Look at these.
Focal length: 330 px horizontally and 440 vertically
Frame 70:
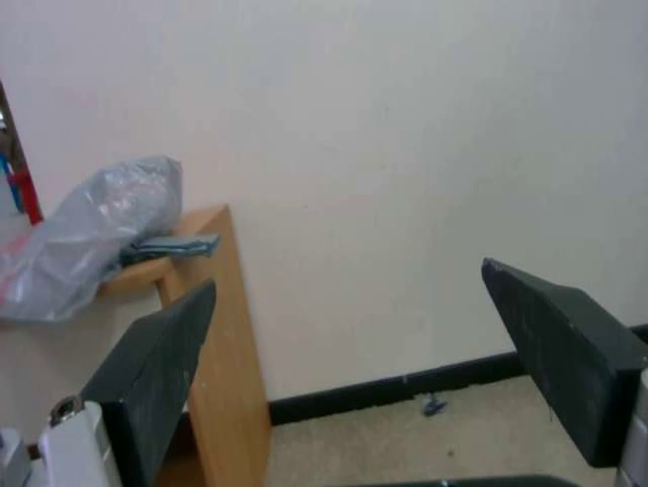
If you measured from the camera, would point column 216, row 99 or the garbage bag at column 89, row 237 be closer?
garbage bag at column 89, row 237
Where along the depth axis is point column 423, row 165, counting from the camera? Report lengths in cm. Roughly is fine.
74
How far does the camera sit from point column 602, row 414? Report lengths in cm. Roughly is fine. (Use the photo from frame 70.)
7
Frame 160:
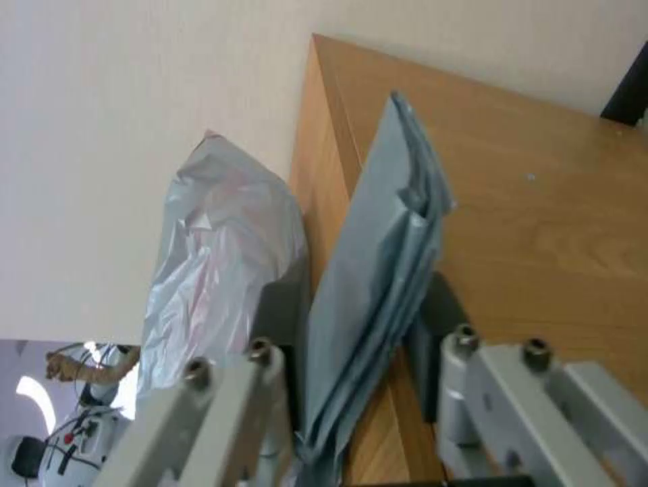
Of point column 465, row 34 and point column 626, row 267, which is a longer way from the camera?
point column 465, row 34
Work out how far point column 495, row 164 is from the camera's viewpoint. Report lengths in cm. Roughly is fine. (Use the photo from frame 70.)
75
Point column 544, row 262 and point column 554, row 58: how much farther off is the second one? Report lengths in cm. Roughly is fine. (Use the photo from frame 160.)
21
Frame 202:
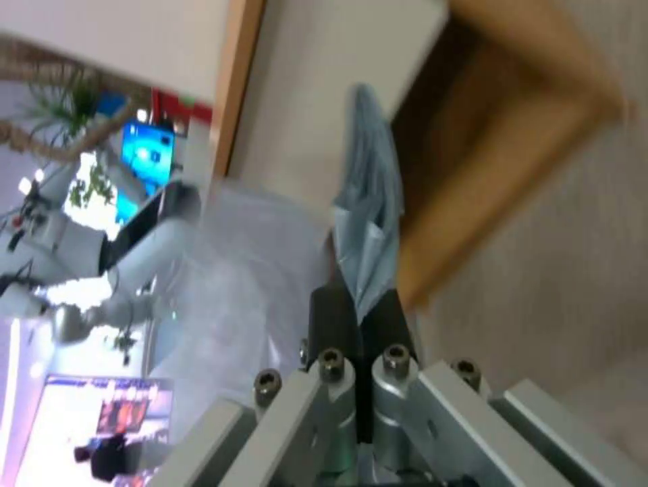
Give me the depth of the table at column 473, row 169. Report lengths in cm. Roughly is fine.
50
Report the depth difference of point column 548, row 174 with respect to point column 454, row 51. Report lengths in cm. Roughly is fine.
-11
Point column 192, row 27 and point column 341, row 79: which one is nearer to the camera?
point column 341, row 79
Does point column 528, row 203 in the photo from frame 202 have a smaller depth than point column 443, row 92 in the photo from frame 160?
no
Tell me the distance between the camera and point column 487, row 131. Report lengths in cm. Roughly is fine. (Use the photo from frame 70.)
73
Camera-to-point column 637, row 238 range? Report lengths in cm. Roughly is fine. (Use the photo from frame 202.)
37
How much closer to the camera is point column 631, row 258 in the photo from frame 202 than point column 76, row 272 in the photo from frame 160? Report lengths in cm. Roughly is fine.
7
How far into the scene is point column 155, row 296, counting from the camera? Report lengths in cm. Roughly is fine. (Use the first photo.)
43
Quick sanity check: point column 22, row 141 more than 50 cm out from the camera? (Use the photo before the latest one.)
no
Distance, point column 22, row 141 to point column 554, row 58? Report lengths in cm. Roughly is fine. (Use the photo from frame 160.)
62
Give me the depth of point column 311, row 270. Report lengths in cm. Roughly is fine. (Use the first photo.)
79
